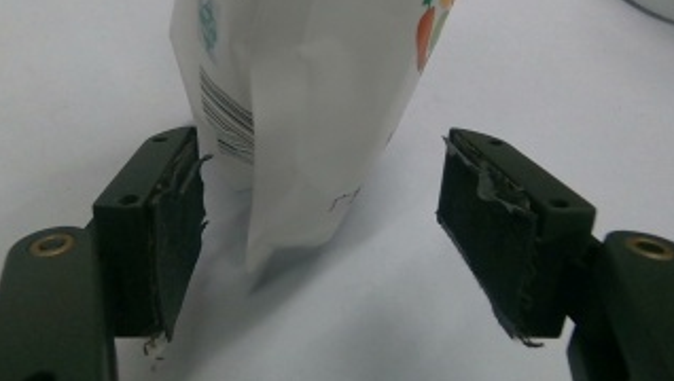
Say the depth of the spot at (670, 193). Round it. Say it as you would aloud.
Nineteen centimetres.
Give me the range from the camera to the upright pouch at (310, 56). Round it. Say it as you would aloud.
Eight centimetres.
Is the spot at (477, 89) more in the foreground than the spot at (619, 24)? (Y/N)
Y.
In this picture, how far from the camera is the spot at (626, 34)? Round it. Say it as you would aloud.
Twenty-five centimetres.
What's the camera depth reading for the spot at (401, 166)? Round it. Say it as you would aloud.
Sixteen centimetres.
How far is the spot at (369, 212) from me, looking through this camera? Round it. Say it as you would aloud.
Fourteen centimetres.
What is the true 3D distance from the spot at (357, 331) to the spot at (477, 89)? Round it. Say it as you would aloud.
Twelve centimetres.
